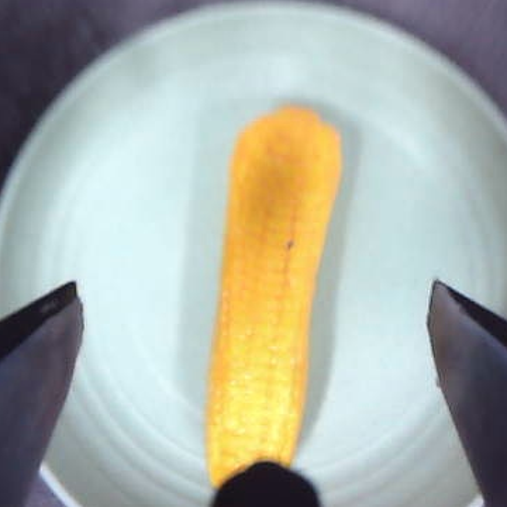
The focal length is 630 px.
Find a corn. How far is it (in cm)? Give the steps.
Pixel: (288, 162)
Endpoints: (255, 461), (292, 108)
Apparent size = √((292 − 255)² + (461 − 108)²) = 355 px
Real size ≈ 11.7 cm
Depth = focal length × real size ÷ apparent size = 630 × 11.7 ÷ 355 = 20.8 cm
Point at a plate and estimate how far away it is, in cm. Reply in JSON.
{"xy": [111, 204], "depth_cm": 25.3}
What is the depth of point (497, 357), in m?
0.103
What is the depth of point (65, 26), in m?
0.273
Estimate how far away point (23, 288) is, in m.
0.239
